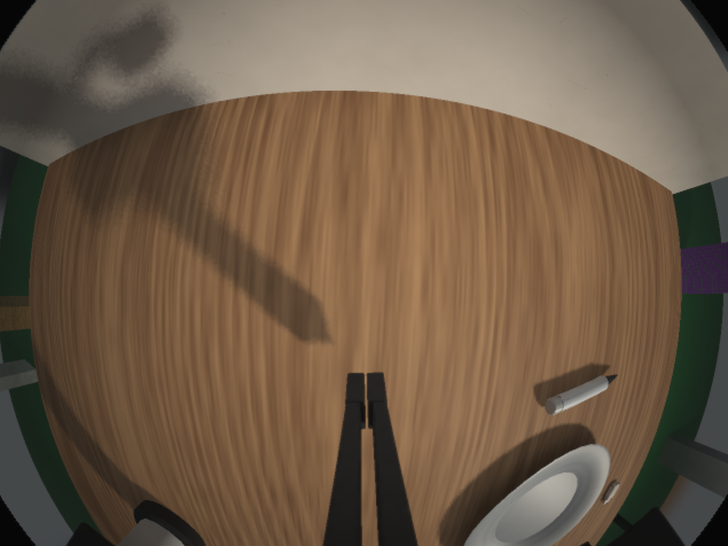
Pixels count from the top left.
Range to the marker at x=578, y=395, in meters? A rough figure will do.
0.14
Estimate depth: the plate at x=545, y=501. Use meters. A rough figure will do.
0.15
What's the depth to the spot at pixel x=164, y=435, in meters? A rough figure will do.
0.15
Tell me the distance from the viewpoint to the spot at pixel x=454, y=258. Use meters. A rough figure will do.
0.16
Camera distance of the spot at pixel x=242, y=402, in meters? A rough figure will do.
0.15
